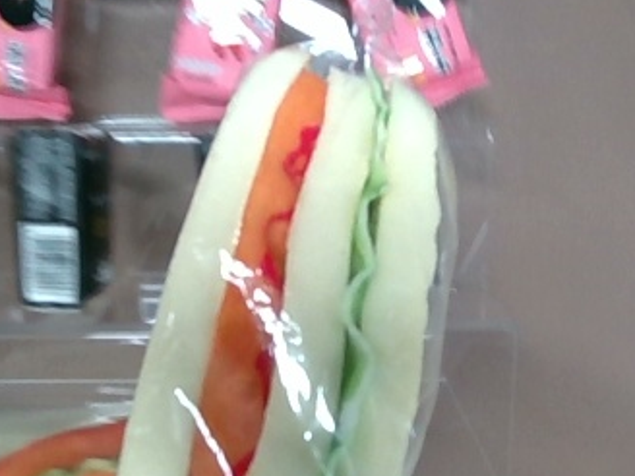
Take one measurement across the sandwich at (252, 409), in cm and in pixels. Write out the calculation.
Physical size ~ 5.1 cm
Endpoints: (140, 381), (416, 450)
Apparent size = sqrt((416 - 140)**2 + (450 - 381)**2) = 284 px
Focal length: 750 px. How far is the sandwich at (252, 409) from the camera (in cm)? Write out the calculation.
Distance from the camera = focal length * physical size / apparent size = 750 * 5.1 / 284 = 13.5 cm
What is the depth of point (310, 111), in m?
0.161
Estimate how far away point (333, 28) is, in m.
0.419
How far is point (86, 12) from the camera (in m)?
0.423
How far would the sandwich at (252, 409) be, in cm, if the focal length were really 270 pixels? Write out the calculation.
Distance from the camera = focal length * physical size / apparent size = 270 * 5.1 / 284 = 4.8 cm
